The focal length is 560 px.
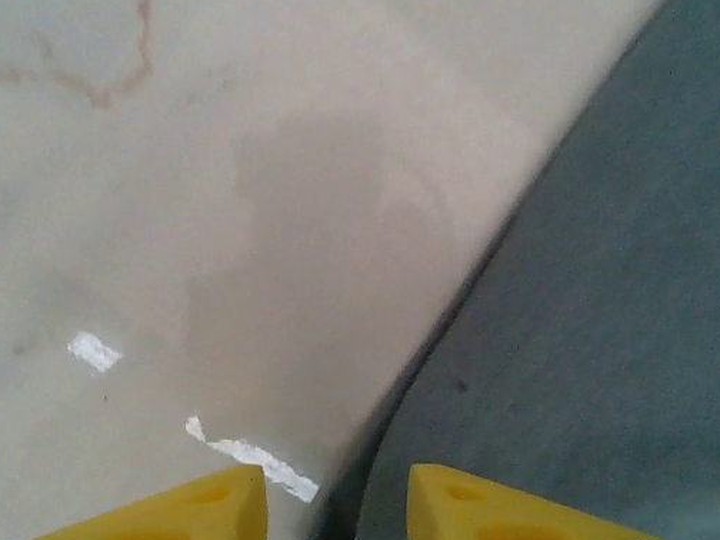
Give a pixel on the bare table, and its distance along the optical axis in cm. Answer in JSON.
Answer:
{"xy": [85, 227], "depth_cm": 10.9}

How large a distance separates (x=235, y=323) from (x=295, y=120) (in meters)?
0.043

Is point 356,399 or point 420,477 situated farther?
point 356,399

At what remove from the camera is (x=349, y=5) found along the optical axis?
108 mm

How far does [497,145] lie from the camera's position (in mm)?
115

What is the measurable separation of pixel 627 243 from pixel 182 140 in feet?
0.305

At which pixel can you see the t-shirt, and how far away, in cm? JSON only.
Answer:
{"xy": [613, 370], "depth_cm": 12.4}

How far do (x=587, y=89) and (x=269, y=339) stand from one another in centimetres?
8.2

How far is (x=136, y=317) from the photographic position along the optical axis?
11.3 centimetres

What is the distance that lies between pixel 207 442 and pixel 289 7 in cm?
9.0

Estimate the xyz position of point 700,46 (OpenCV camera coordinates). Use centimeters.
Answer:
(6.7, -4.4, 11.5)

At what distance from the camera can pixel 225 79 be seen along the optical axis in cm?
10.7

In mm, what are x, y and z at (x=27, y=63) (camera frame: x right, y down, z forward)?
(-63, -39, 103)

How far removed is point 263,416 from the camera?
119mm

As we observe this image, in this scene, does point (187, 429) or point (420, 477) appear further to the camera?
point (187, 429)

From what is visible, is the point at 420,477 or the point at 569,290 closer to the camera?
the point at 420,477

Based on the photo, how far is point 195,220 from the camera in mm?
111

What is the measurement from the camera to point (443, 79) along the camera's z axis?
0.366ft

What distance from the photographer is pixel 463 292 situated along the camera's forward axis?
0.390 ft
